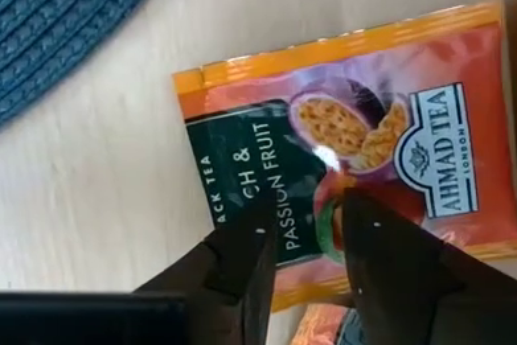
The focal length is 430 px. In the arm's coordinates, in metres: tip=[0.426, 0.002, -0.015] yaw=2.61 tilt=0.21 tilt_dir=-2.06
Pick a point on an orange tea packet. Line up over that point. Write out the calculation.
Orange tea packet: pixel (365, 109)
Where the gripper would land: (313, 208)
Offset right in the image ≈ 0.011 m
Offset up in the image ≈ 0.027 m
Image right, in the arm's axes = (cos(yaw), sin(yaw)) = (cos(2.61), sin(2.61)) = (-0.862, 0.507)
Image up, in the arm's axes = (-sin(yaw), cos(yaw)) = (-0.507, -0.862)
Move = offset right × image right + offset up × image up = 0.011 × (-0.862, 0.507) + 0.027 × (-0.507, -0.862) = (-0.023, -0.018) m
Target = tip + move = (0.426, 0.002) + (-0.023, -0.018) = (0.403, -0.016) m
Length of the move = √((-0.023)² + (-0.018)²) = 0.029 m
Lined up already (within 0.02 m)? 0.029 ≥ 0.02, so no
